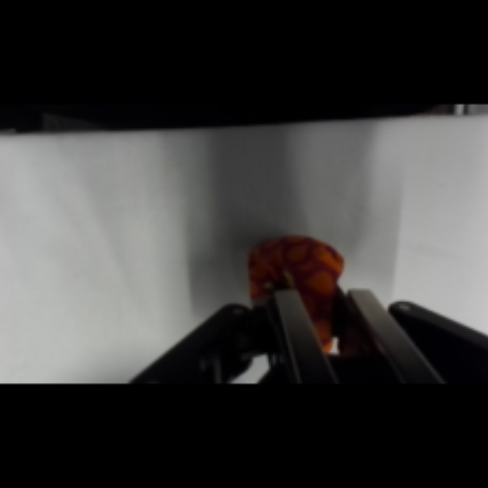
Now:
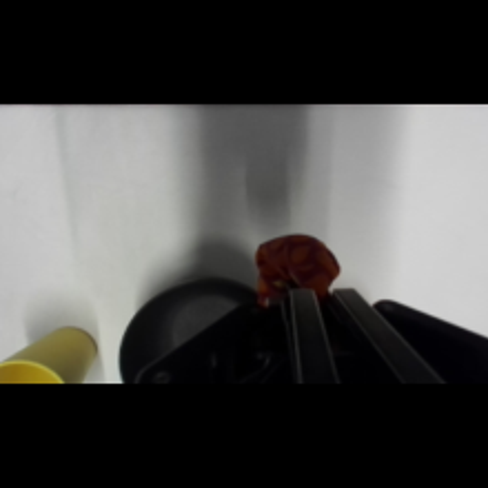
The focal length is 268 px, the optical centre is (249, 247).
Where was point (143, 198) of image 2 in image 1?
[20, 294]
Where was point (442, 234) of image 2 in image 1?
out of view
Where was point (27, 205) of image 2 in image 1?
out of view
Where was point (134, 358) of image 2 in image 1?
out of view
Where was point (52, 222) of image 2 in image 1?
out of view
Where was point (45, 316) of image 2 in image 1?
out of view
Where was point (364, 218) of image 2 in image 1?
hidden
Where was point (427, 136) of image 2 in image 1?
out of view
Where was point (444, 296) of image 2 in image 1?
out of view
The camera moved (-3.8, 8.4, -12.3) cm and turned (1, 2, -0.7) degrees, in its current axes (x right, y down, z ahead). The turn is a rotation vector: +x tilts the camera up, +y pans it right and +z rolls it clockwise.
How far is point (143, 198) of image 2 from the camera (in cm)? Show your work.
In image 1: (20, 294)
Lens distortion: small
Without the rotation = (20, 294) rotated by (-1, -2, 0.7) degrees = (2, 297)
Shift in x = 2 - 143 = -141 px
Pixels from centre = 2 - 249 = -247 px
Depth = (focal length * move right - pixels from centre * move ahead) / shift = (268 * (-3.8) - (-247) * (-12.3)) / (-141) = (-1018.4 - 3038.1) / (-141) = -4056.5 / (-141) = 28.8 cm
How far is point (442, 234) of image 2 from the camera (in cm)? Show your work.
In image 1: out of view, so can't triangulate
Depth by eye ≈ 32.8 cm
